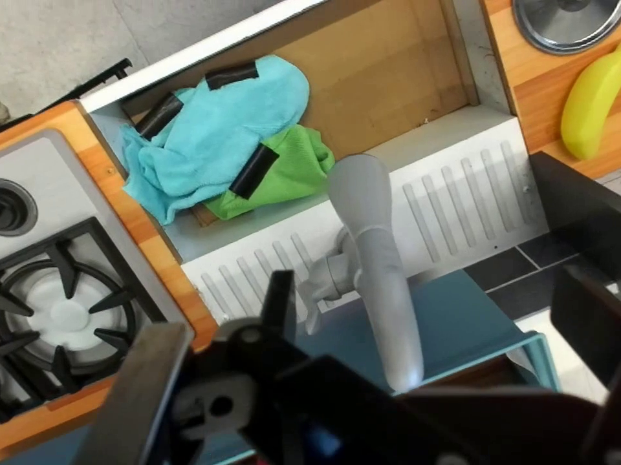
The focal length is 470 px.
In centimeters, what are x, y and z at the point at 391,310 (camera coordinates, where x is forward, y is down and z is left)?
(20.2, 3.4, -3.5)

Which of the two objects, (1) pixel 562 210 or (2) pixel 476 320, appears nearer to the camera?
(2) pixel 476 320

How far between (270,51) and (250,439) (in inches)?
16.34

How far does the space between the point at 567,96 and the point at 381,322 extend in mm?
295

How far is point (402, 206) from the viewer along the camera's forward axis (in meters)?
0.414

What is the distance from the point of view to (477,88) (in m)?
0.459

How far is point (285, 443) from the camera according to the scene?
98mm

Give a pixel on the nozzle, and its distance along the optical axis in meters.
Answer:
[383,290], 0.205 meters

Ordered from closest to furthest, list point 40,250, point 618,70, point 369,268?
point 369,268 → point 618,70 → point 40,250

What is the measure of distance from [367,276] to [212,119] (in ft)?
0.956

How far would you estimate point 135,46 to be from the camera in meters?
0.908

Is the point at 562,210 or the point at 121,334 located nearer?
the point at 562,210

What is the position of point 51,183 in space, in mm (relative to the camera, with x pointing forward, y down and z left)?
(398, -39, 207)

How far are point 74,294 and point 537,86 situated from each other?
0.428m

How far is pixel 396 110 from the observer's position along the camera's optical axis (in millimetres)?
488

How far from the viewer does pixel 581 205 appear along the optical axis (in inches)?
13.33

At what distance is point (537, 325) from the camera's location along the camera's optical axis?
1.141ft

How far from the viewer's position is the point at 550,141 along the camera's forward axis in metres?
0.395
